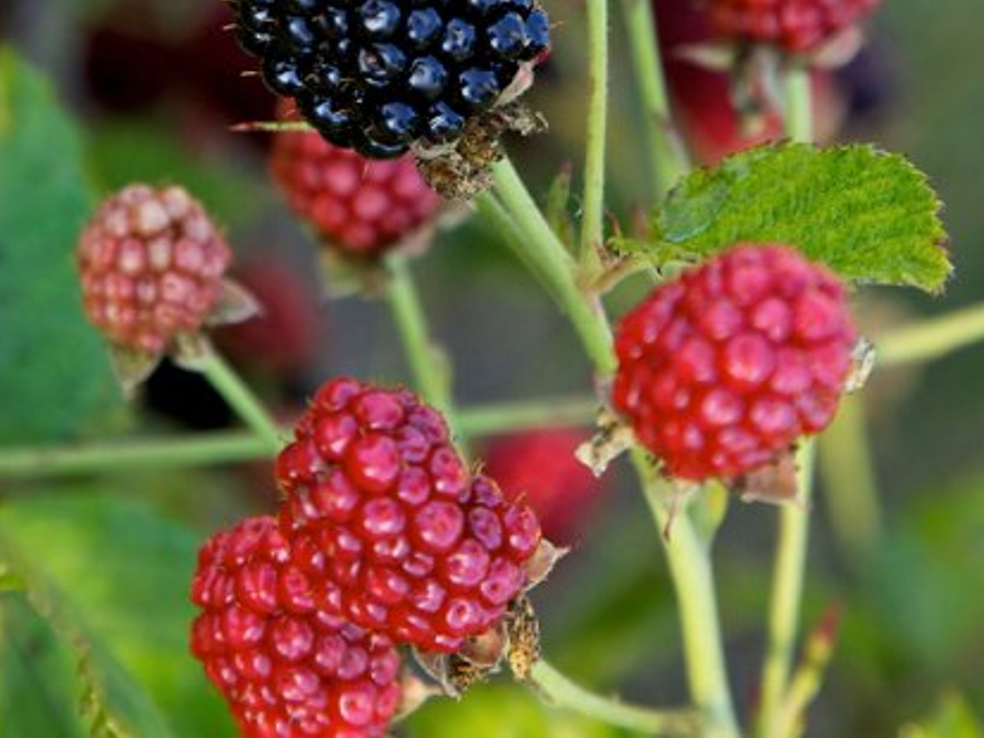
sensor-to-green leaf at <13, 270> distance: 241 mm
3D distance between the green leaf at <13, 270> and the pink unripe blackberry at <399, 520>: 72 mm
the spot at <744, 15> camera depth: 216 mm
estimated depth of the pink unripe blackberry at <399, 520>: 179 mm
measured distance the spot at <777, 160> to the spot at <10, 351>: 80 mm
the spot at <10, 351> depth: 241 mm
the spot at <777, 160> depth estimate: 189 mm
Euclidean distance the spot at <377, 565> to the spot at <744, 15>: 59 mm
